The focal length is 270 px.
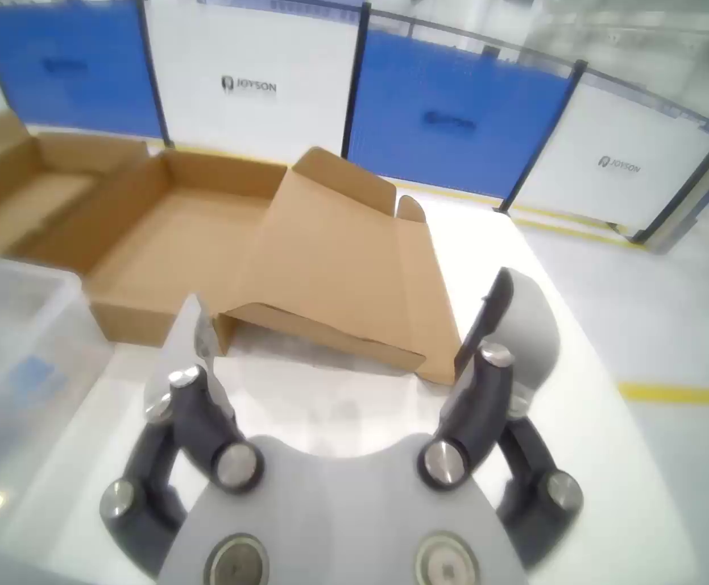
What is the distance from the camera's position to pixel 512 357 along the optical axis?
74 millimetres

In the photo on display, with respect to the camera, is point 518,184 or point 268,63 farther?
point 518,184

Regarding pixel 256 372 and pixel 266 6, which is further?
pixel 266 6

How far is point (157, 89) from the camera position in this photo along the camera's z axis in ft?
6.20

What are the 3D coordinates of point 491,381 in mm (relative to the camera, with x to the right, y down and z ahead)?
(34, 22, 69)

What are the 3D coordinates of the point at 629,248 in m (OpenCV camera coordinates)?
(2.718, -0.431, 2.603)

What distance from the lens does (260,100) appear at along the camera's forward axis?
194.0cm

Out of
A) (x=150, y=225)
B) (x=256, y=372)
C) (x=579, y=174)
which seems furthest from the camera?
(x=579, y=174)

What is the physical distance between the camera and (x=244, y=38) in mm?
1668

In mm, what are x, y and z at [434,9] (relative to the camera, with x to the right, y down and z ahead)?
(515, -1811, 1580)

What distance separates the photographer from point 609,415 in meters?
0.32

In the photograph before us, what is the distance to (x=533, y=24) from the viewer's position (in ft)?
5.32

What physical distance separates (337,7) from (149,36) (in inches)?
52.47

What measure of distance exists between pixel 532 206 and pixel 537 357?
3.10 m

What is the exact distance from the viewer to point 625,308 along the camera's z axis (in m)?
1.95

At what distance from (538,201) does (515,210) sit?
21.2 cm

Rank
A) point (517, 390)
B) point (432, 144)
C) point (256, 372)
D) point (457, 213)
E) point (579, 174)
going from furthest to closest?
point (579, 174), point (432, 144), point (457, 213), point (256, 372), point (517, 390)

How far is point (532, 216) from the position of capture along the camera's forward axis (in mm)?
2615

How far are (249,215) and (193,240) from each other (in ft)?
0.32

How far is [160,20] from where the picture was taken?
1579 millimetres

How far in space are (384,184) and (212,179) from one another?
0.30 m

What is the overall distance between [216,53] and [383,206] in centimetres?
220.7

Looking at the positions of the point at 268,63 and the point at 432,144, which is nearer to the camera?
the point at 268,63
